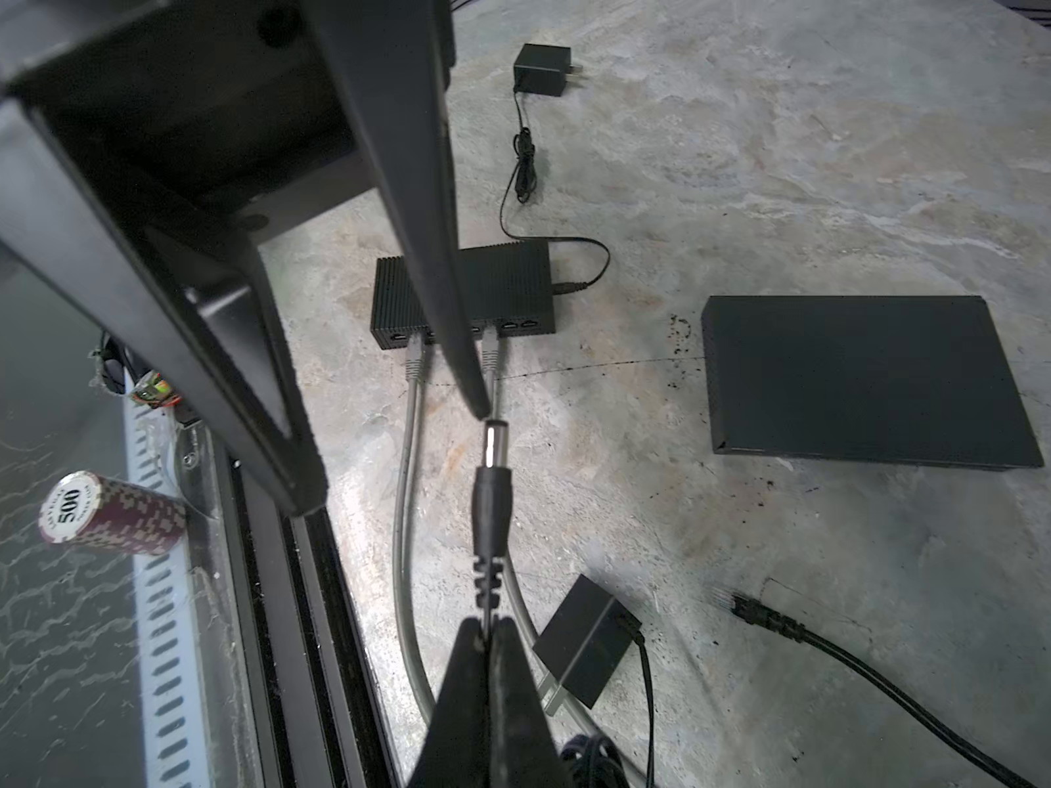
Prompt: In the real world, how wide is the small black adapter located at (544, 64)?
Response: Close to 6 cm.

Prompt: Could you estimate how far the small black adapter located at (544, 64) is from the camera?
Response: The camera is 43 cm from the small black adapter located at (544, 64).

